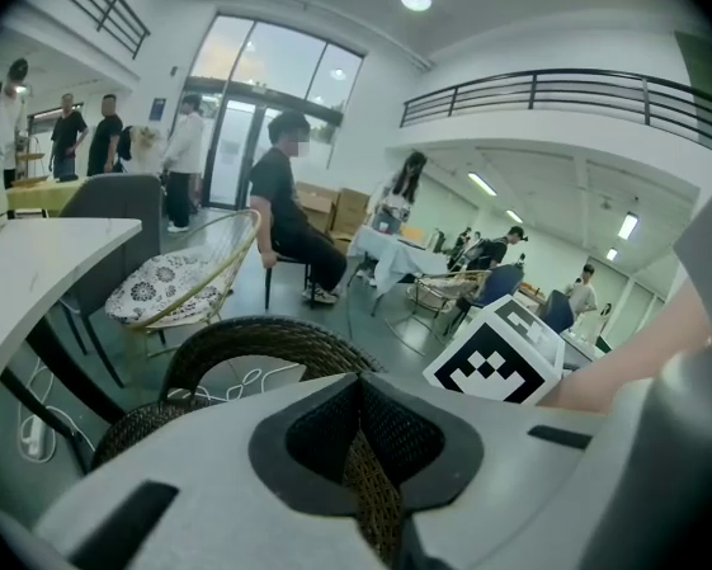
Question: Who's closer to the camera, the point at [419, 117] or the point at [358, 304]? Tell me briefly.
Answer: The point at [358, 304] is closer to the camera.

Question: Measure the point at [328, 225] to the point at [400, 117], straight line. Tell me briefly.
Answer: About 10.9 ft, straight-line.

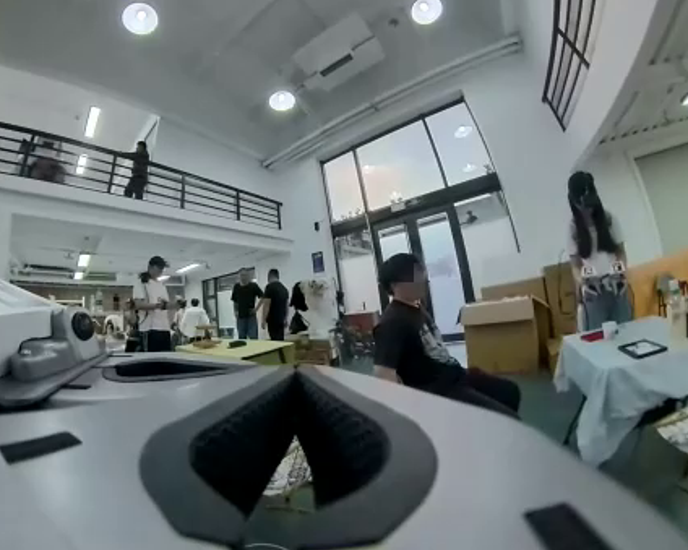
Question: Who's closer to the camera, the point at [498, 231] or the point at [351, 190]? Tell me briefly.
Answer: The point at [498, 231] is closer to the camera.

Question: Measure the point at [434, 221] to the point at [309, 249], straight line. Tell me briefly.
Answer: About 8.8 ft, straight-line.

